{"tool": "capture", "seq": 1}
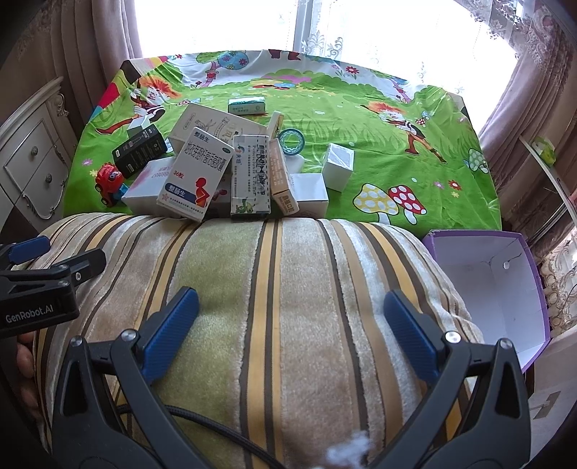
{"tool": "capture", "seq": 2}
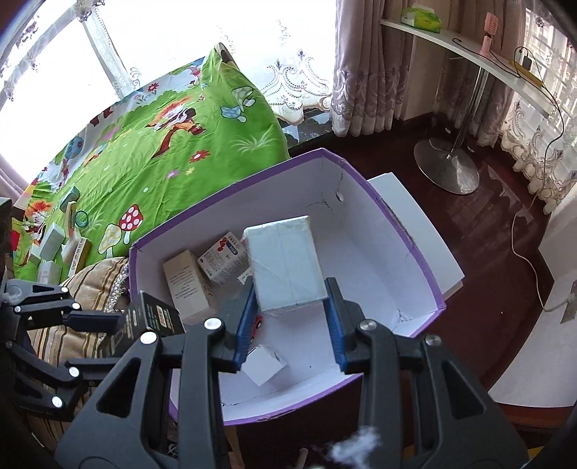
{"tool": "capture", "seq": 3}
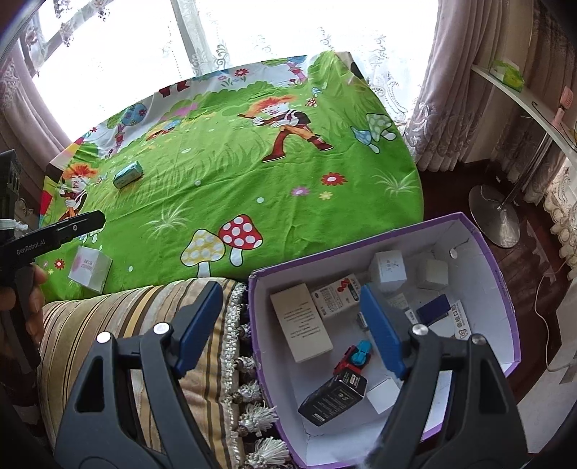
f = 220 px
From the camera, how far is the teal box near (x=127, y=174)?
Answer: 36.7 centimetres
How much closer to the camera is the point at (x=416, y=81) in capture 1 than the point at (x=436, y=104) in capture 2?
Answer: 43.8 centimetres
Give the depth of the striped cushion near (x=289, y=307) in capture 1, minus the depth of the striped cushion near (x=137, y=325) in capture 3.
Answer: -5.3 centimetres
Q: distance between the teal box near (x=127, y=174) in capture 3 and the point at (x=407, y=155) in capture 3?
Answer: 53.3 centimetres
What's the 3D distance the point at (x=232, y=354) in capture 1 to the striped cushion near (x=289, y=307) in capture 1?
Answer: 3.6 centimetres
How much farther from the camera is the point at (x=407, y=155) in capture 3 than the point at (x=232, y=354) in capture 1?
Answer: 21.9 centimetres
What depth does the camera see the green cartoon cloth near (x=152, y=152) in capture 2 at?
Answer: 36.7 centimetres
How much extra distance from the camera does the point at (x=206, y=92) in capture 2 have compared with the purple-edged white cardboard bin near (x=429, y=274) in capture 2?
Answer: 22.6 centimetres
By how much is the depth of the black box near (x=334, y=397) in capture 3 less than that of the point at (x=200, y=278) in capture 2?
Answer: 9.0 centimetres
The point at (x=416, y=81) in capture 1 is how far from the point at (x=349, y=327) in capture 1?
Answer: 92.7 centimetres
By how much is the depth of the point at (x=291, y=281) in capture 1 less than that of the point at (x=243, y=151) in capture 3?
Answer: 26.0 centimetres
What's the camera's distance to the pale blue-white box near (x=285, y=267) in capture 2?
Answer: 10.7 centimetres
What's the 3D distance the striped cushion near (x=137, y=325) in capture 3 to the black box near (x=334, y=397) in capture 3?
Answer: 22.3 centimetres
